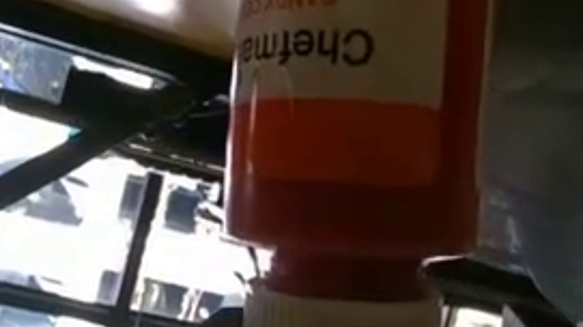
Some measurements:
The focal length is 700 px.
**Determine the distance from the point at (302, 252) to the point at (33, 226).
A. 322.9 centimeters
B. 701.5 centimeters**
A

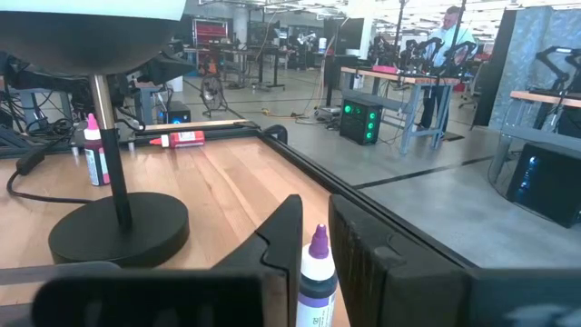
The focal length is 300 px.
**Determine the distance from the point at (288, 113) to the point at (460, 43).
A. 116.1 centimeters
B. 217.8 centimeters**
B

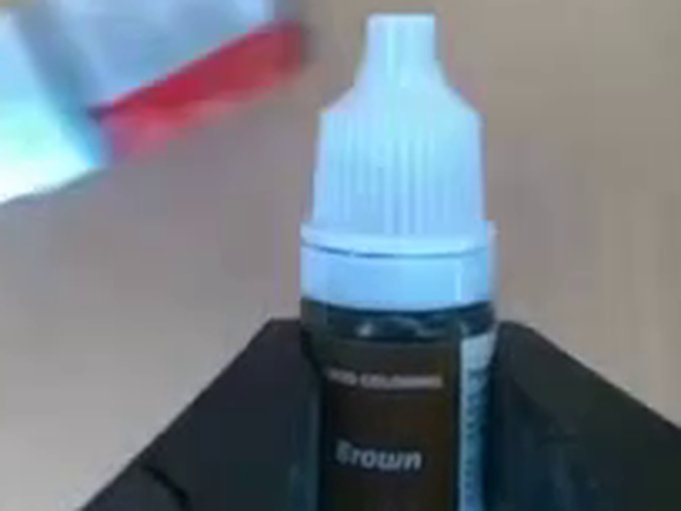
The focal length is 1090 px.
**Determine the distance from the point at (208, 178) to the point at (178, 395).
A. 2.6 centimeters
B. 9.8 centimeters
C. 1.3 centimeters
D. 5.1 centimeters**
A

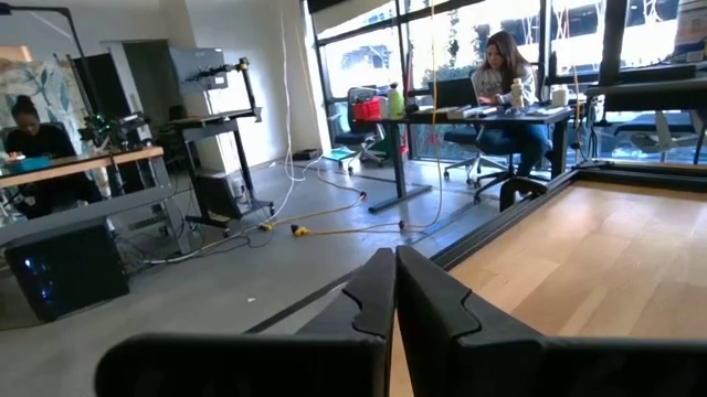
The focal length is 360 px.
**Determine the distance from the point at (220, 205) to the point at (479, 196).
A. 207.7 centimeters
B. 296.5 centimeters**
A

